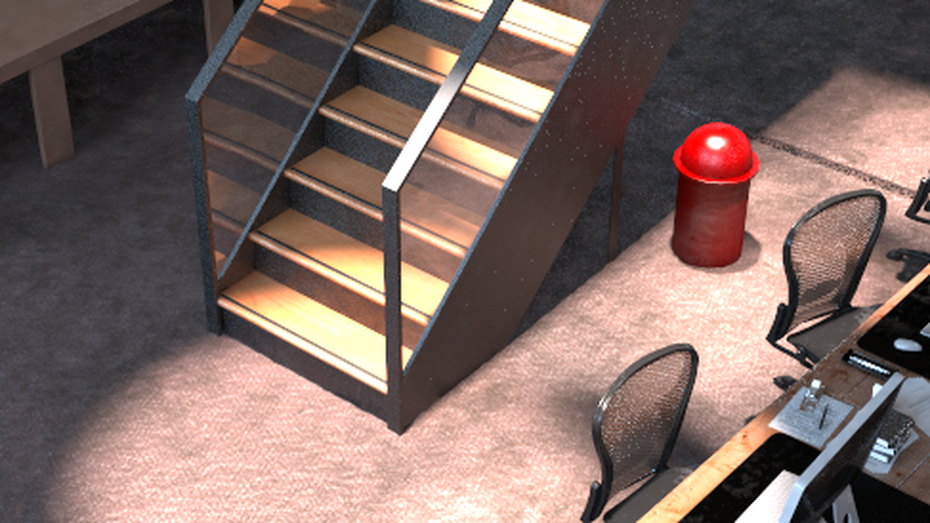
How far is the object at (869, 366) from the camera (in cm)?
661.0
